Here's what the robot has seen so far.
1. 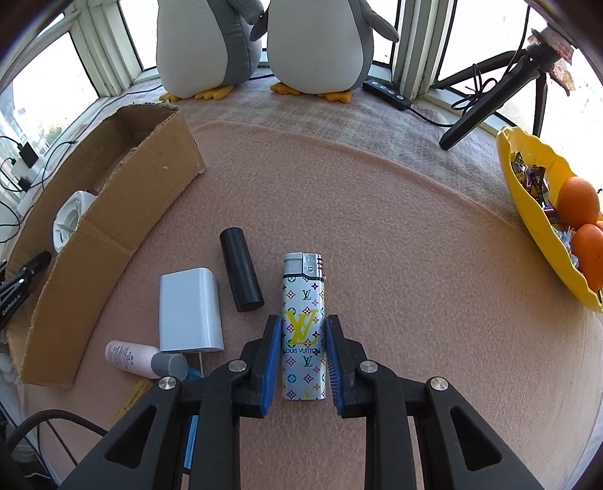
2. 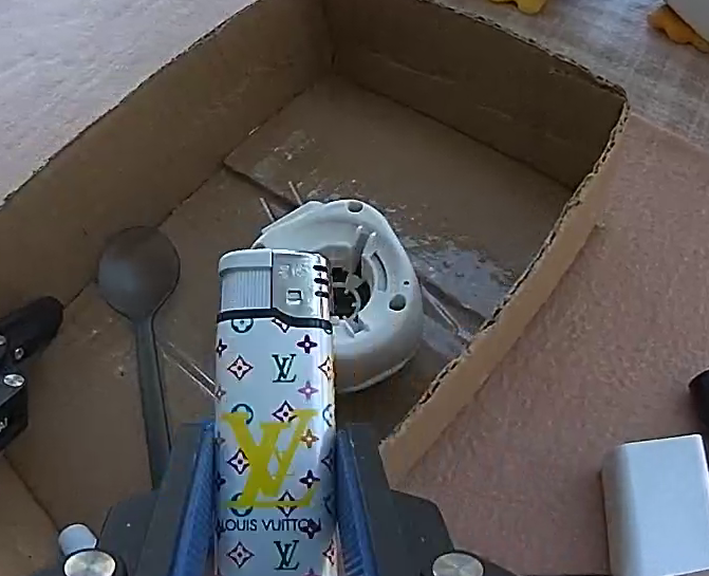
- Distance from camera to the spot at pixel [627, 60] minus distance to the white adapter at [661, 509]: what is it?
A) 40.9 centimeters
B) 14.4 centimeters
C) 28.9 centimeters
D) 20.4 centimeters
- B
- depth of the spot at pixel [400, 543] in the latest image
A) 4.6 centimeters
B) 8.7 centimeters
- B
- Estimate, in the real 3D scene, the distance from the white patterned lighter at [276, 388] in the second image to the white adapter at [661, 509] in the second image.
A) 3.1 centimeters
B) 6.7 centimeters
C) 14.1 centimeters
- C
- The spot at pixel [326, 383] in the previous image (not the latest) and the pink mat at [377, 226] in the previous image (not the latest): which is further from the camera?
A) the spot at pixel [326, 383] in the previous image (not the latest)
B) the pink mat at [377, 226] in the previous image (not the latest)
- B
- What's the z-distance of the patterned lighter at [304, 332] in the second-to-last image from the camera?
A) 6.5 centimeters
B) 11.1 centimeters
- B
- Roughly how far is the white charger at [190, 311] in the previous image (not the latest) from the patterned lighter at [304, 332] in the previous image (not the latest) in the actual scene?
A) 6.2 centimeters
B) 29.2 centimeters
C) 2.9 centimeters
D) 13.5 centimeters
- A
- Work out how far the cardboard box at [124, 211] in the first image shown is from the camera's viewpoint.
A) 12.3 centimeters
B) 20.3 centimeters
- A
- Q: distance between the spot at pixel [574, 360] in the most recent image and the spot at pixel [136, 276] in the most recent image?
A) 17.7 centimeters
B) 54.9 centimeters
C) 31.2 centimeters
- A
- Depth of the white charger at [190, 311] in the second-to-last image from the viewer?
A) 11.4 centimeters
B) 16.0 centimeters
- A
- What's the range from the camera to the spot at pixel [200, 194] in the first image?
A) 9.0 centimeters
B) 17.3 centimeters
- B
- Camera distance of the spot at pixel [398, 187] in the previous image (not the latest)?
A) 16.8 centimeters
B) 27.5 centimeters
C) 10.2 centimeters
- A
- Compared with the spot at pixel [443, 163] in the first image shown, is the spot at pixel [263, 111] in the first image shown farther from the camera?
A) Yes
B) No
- A
